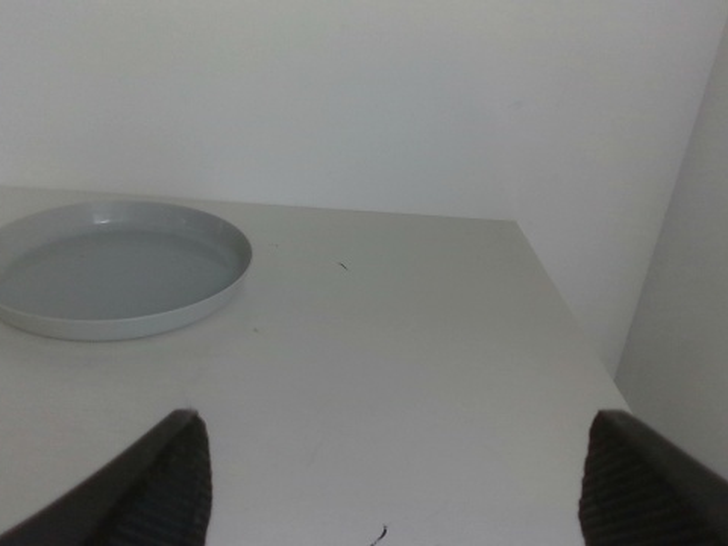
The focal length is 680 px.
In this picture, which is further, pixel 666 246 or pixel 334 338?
pixel 666 246

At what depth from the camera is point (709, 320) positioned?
60.8 cm

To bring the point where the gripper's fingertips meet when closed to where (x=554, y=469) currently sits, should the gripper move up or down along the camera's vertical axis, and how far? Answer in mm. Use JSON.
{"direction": "down", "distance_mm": 73}

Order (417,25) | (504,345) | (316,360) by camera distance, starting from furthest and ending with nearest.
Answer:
(417,25) > (504,345) > (316,360)

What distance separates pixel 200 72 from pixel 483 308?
31.3 cm

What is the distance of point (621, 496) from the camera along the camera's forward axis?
0.338ft

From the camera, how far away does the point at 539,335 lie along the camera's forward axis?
486 millimetres

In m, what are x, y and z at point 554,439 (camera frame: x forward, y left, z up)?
(0.387, -0.107, -0.093)

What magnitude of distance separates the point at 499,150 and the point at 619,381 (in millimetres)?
307

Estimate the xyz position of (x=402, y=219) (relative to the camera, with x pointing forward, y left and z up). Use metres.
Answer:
(0.658, -0.037, 0.052)

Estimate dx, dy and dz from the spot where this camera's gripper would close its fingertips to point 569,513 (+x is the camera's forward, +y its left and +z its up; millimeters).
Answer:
(218, -94, -86)

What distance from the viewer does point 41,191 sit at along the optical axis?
2.050 feet

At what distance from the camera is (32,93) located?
598 millimetres

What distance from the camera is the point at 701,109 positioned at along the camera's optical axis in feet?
2.07

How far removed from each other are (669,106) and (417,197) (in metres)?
0.24

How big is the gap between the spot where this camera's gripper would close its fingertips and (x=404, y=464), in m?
0.25

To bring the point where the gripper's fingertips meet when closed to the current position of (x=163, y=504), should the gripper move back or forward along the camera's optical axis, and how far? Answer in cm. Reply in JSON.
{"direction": "back", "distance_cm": 2.6}

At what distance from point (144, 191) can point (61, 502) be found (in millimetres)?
595

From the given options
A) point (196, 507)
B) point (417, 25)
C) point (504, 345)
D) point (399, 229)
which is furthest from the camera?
point (399, 229)

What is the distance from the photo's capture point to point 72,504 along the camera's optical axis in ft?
0.27

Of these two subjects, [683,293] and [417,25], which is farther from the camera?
[683,293]

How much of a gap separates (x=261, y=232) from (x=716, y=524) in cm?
53.4

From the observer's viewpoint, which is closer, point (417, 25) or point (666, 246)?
point (417, 25)

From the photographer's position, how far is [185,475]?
0.332 feet

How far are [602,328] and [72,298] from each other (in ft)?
1.77

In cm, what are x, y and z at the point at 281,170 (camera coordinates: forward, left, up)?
(63.9, 7.7, 9.5)

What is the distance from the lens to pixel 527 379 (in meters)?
0.44
